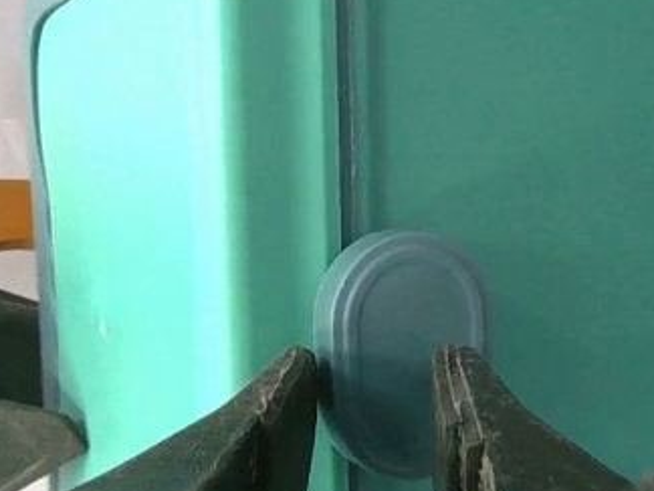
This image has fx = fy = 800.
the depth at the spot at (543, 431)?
Approximately 9.5 centimetres.
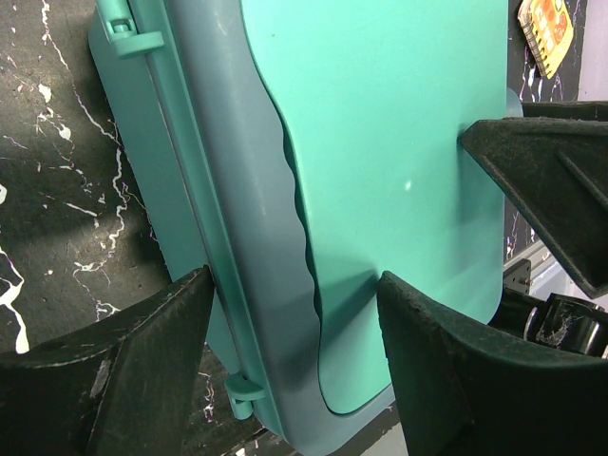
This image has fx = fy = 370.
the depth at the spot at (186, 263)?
Approximately 17.5 centimetres.
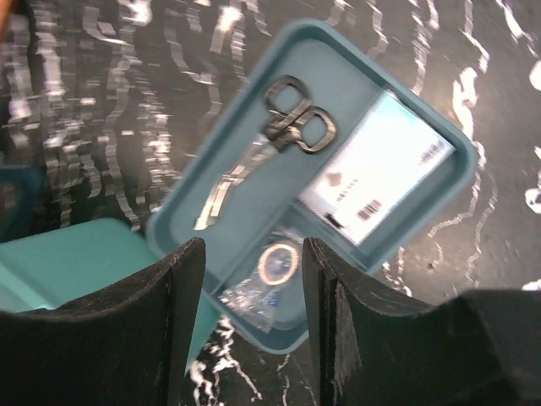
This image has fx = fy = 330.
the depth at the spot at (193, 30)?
Approximately 26.3 centimetres.
